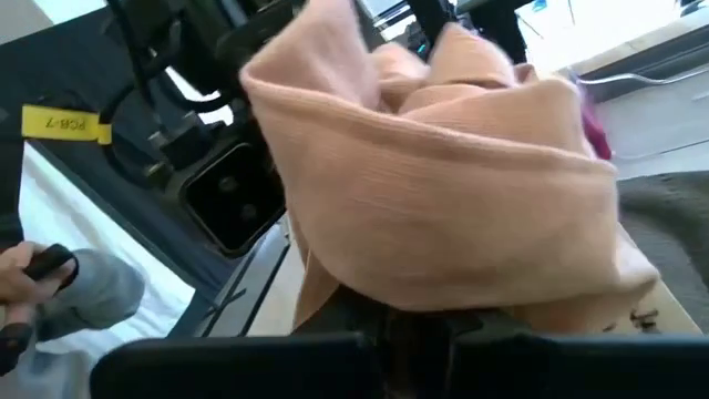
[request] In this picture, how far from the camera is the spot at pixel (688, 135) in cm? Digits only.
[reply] 36.9
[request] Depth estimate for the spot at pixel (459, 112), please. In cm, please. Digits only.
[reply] 7.8
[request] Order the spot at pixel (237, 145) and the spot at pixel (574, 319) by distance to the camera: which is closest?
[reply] spot at pixel (574, 319)
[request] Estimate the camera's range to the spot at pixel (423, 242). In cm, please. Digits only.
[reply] 7.0
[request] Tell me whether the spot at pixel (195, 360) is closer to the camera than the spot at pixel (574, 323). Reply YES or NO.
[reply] YES
